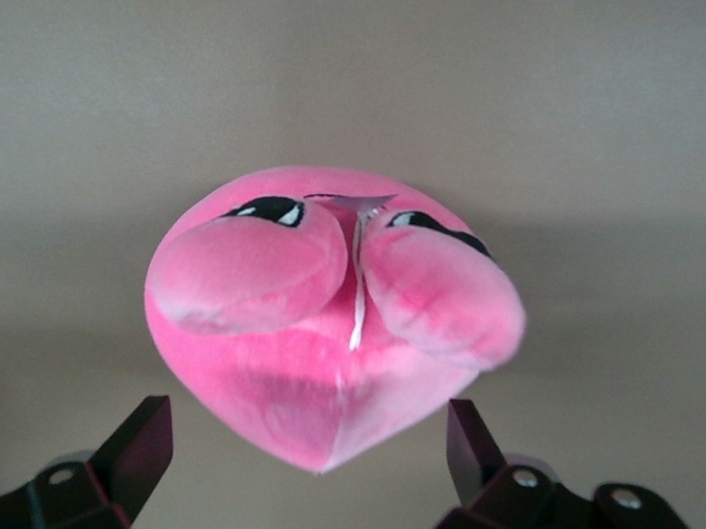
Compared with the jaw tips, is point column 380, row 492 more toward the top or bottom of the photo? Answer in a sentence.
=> Point column 380, row 492 is closer to the bottom edge than the jaw tips.
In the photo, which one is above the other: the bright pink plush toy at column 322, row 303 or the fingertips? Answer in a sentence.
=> In the photo, the bright pink plush toy at column 322, row 303 is above the fingertips.
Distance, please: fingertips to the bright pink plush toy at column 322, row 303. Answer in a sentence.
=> The Euclidean distance from the gripper fingertips to the bright pink plush toy at column 322, row 303 is 4.6 cm.
